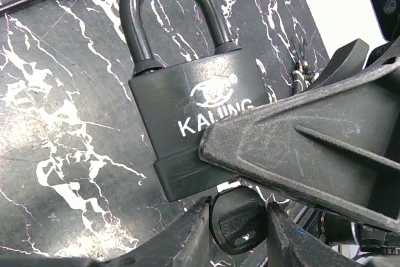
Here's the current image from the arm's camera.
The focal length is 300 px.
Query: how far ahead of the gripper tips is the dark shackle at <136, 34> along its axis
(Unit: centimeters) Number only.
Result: 2.8
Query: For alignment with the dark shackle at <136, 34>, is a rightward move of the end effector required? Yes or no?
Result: no
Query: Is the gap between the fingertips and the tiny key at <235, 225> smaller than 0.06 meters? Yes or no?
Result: yes
